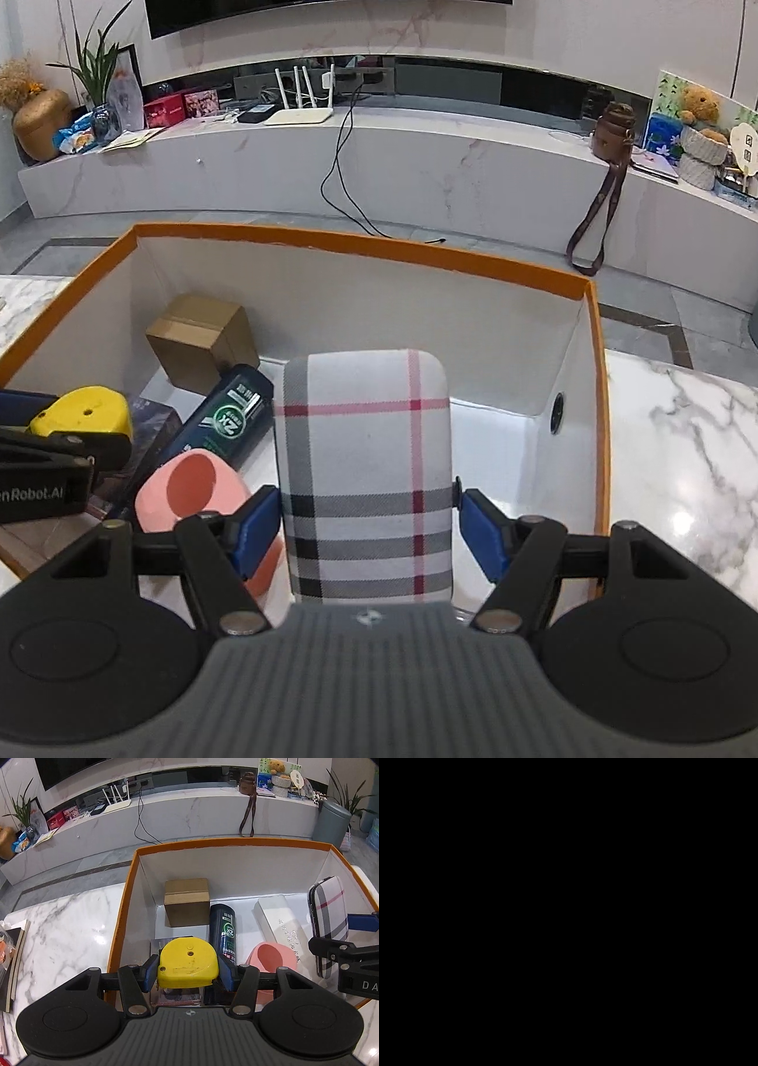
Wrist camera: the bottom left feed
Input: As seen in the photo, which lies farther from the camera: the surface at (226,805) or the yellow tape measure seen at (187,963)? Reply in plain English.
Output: That's the surface at (226,805).
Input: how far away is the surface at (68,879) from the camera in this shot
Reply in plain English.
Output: The depth is 105.7 centimetres.
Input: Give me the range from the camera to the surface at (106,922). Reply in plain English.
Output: Somewhere near 28.4 centimetres.
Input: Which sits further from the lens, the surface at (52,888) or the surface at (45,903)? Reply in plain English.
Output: The surface at (52,888) is further.
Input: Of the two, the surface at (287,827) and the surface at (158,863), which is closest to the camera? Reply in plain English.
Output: The surface at (158,863) is nearer.
